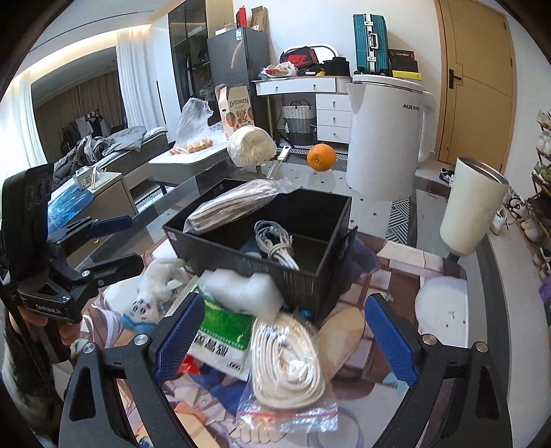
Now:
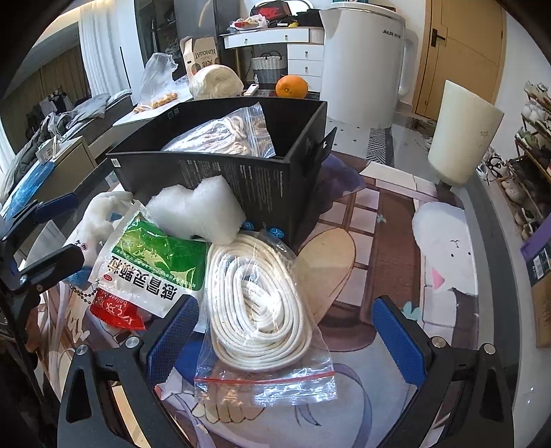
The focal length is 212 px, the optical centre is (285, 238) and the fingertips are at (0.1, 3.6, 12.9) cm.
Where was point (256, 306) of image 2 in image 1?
[288, 365]
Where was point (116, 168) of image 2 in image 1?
[172, 239]
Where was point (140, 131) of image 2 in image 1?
[191, 206]
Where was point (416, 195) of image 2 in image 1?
[423, 272]
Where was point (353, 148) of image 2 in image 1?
[374, 223]
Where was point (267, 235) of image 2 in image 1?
[299, 316]
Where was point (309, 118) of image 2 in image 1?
[335, 223]
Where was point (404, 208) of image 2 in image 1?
[411, 286]
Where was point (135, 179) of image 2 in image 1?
[189, 251]
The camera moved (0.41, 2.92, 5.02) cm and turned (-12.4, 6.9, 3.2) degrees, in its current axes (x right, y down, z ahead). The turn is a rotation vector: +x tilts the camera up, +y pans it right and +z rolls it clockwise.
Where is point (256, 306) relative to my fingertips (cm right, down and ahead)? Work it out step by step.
Same point in image 1: (288, 365)
Lens distortion: too large to triangulate
Depth ≈ 11.4 cm
Right of the camera = (x − centre x) × depth / focal length = (256 − 285) × 11.4 / 212 = -1.6 cm
Down from the camera = (y − centre y) × depth / focal length = (306 − 238) × 11.4 / 212 = 3.7 cm
From the fingertips = (right, down, depth) − fingertips = (-1.6, 3.7, 11.4) − (0.1, 3.6, 12.9) = (-1.7, 0.1, -1.5) cm
If I closed now, would that point be between the fingertips? yes
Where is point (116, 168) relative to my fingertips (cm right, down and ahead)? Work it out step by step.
Same point in image 1: (172, 239)
Lens distortion: too large to triangulate
Depth ≈ 13.7 cm
Right of the camera ≈ -15.2 cm
Down from the camera ≈ -6.4 cm
From the fingertips = (right, down, depth) − fingertips = (-15.2, -6.4, 13.7) − (0.1, 3.6, 12.9) = (-15.3, -10.0, 0.8) cm
If I closed now, would that point be between the fingertips? no
